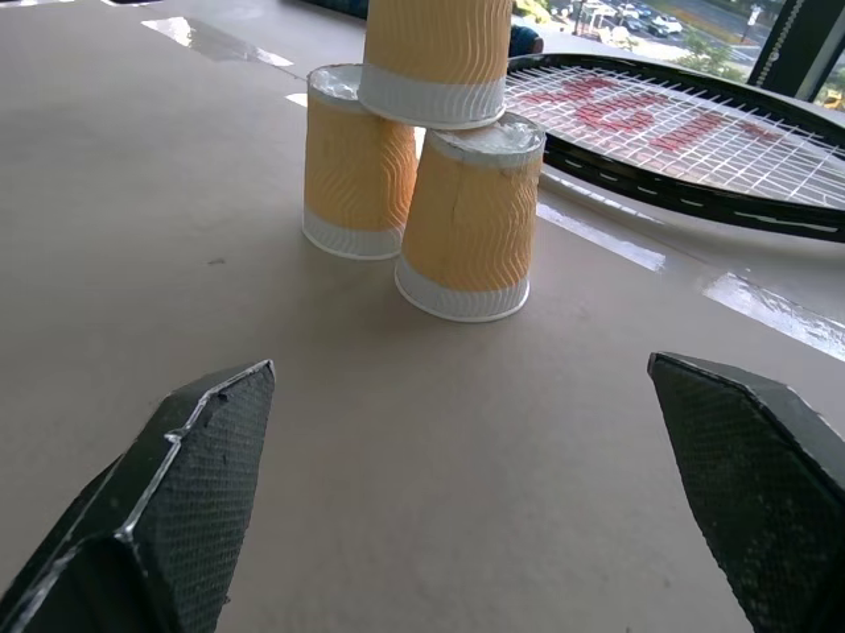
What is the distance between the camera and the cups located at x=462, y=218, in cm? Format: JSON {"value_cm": 23.3}
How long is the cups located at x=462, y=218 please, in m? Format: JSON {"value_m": 0.089}
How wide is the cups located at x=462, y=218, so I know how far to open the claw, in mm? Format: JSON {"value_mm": 59}
